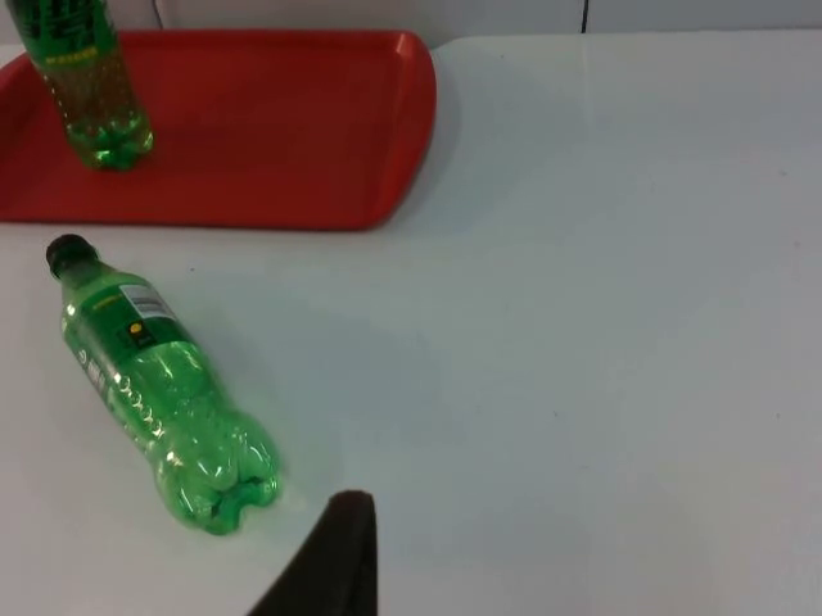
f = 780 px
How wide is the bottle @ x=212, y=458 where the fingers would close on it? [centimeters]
About 5.7cm.
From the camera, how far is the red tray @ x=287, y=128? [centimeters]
About 65.5cm.
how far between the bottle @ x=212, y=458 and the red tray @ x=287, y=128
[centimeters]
About 34.4cm.
